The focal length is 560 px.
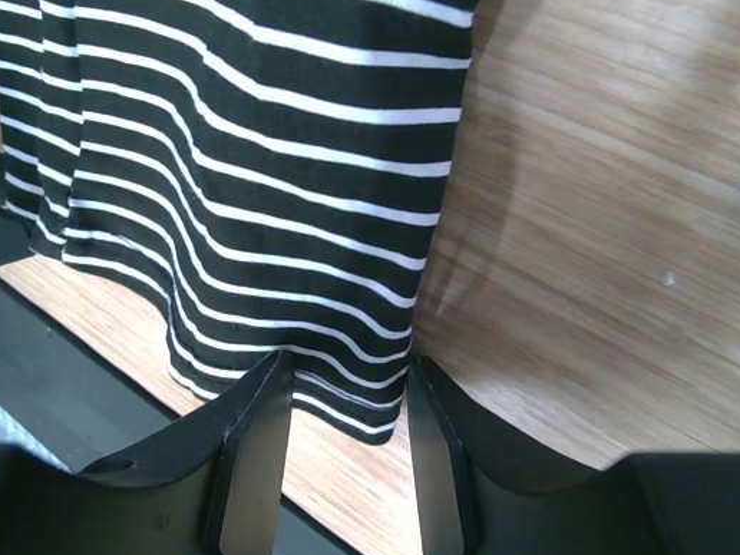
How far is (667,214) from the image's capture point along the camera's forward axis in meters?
0.105

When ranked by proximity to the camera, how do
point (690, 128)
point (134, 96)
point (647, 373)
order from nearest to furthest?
1. point (690, 128)
2. point (647, 373)
3. point (134, 96)

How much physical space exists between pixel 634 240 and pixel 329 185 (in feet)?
0.199

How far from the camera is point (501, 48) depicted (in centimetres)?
10.8

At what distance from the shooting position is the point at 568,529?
45 mm

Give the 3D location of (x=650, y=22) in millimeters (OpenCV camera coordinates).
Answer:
(46, -42, 94)

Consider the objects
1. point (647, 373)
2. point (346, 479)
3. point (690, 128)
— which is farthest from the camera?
point (346, 479)

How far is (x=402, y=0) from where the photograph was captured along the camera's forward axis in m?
0.094

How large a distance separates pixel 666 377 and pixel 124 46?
150 mm

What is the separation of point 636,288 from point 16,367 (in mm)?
312

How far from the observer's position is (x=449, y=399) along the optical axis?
104 mm

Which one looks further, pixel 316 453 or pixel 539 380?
pixel 316 453

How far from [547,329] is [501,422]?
1.55 inches

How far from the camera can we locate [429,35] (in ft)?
0.322

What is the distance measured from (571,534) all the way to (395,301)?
3.28 inches

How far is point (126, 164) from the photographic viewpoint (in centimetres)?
16.2

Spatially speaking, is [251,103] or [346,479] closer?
[251,103]

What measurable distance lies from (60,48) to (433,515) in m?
0.151

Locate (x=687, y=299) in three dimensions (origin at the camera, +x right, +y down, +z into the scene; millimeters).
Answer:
(61, 4, 108)

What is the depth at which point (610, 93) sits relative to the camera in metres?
0.102

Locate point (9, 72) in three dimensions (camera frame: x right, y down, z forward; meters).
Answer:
(-0.114, -0.065, 0.176)

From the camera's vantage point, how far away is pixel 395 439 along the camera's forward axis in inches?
6.62

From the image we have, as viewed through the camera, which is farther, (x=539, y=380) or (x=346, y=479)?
(x=346, y=479)
